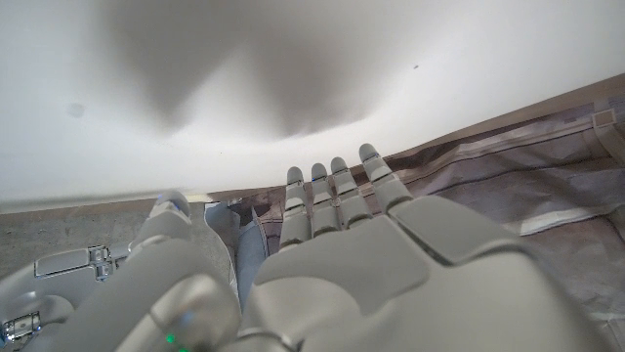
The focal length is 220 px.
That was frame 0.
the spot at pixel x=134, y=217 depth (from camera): 30 in
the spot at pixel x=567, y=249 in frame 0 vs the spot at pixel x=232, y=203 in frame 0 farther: the spot at pixel x=232, y=203 in frame 0
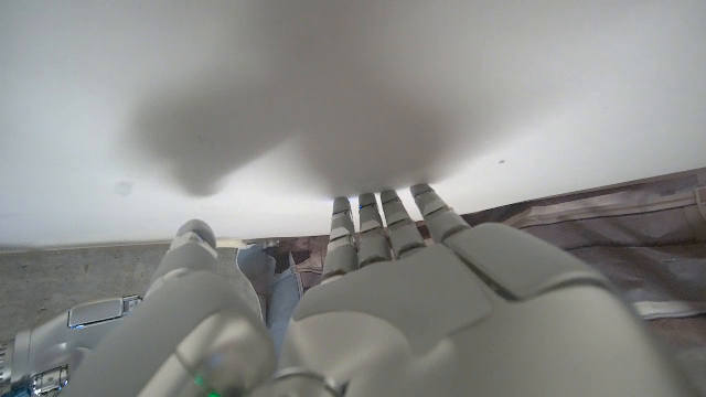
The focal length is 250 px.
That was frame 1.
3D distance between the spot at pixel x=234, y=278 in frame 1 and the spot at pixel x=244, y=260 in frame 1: 3 in
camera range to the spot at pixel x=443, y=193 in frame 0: 20 in
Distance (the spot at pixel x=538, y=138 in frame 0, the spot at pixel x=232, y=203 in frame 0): 41 in
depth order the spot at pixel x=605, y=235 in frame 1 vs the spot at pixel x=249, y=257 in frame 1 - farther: the spot at pixel x=249, y=257 in frame 1
